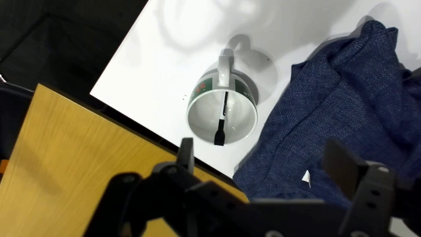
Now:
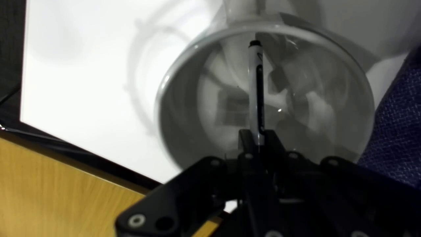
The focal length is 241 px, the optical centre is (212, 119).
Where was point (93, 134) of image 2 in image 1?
[130, 107]
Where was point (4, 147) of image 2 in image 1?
[72, 107]
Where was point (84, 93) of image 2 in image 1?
[133, 87]
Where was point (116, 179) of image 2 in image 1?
[135, 132]
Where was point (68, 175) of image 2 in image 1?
[108, 127]
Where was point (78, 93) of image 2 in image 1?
[130, 86]
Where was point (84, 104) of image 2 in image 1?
[131, 91]
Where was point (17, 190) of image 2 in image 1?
[67, 132]
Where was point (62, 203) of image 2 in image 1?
[96, 143]
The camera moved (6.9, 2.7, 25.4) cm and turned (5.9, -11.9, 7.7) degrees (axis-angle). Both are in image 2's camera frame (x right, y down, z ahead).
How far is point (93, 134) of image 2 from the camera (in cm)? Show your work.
Same point in image 1: (130, 107)
Lens distortion: small
Corrected for the turn = (130, 107) rotated by (-5.9, 11.9, -7.7) degrees = (183, 139)
Shift in x = 183 - 93 = 90 px
Pixels from centre = 183 - 212 = -29 px
Depth = (focal length * move right - pixels from centre * move ahead) / shift = (241 * 6.9 - (-29) * 25.4) / 90 = (1662.9 - (-736.6)) / 90 = 2399.5 / 90 = 26.7 cm
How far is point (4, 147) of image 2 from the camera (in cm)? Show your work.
Same point in image 1: (72, 107)
Lens distortion: small
Corrected for the turn = (72, 107) rotated by (-5.9, 11.9, -7.7) degrees = (133, 146)
Shift in x = 133 - 4 = 129 px
Pixels from centre = 133 - 212 = -79 px
Depth = (focal length * move right - pixels from centre * move ahead) / shift = (241 * 6.9 - (-79) * 25.4) / 129 = (1662.9 - (-2006.6)) / 129 = 3669.5 / 129 = 28.4 cm
